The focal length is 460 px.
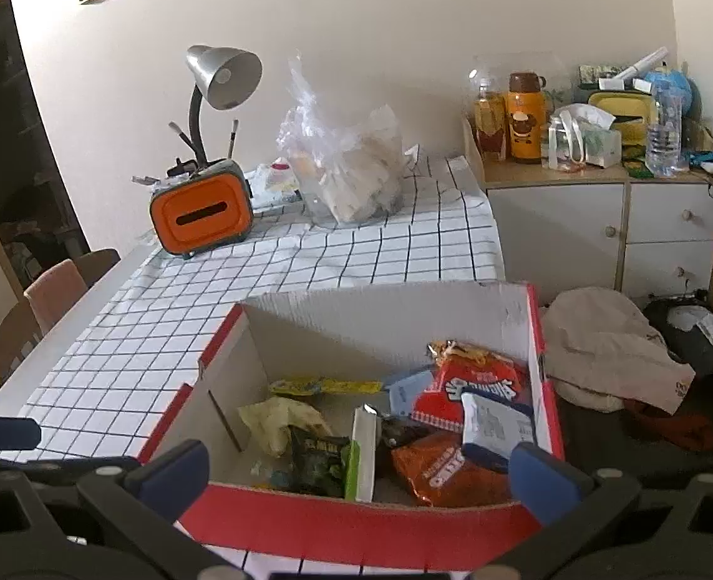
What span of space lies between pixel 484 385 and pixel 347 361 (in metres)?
0.146

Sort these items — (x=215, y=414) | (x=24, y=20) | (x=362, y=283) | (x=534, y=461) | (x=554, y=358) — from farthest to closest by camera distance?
(x=24, y=20) > (x=554, y=358) > (x=362, y=283) > (x=215, y=414) > (x=534, y=461)

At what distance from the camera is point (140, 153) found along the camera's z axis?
4.102 ft

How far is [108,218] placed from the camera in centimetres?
138.0

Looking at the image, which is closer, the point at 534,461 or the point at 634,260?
the point at 534,461

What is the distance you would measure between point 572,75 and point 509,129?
12.50 inches

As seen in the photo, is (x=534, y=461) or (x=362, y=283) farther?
(x=362, y=283)

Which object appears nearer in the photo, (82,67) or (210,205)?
(210,205)

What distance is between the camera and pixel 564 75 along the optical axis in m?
0.967

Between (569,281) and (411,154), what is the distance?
1.544 feet

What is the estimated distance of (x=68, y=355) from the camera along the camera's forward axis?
2.145 ft

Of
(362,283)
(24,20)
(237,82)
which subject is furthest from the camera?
(24,20)

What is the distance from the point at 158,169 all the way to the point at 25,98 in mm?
2454

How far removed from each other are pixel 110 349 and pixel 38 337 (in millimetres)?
436

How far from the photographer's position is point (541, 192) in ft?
2.732

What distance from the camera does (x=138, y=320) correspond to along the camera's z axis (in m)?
0.700

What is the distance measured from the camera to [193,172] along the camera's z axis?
2.815 feet

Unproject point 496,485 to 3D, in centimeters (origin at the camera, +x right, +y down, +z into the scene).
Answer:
(9.8, 13.5, 29.2)

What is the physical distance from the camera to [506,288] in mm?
384

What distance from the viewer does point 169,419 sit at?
0.324 m

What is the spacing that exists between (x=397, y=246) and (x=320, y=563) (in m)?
0.520

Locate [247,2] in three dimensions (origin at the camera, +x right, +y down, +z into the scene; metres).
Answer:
(-0.279, -0.748, 1.008)

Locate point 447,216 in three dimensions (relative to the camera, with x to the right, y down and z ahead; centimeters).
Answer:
(15.8, -13.1, 79.7)
